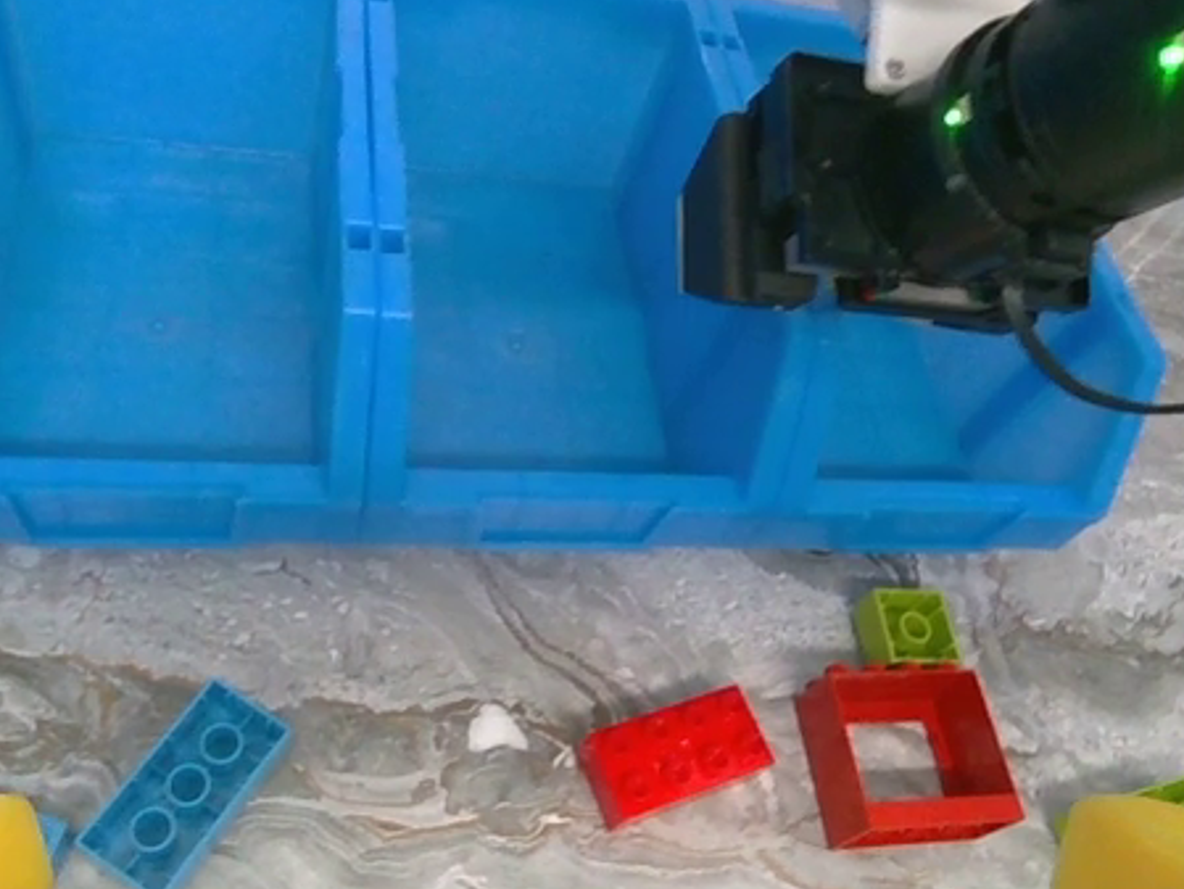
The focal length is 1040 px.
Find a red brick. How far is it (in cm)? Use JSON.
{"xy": [679, 755], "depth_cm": 36.5}
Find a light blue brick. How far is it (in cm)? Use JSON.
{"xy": [185, 790], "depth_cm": 32.0}
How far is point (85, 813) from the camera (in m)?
0.327
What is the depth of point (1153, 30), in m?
0.201
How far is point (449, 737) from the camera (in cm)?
36.8
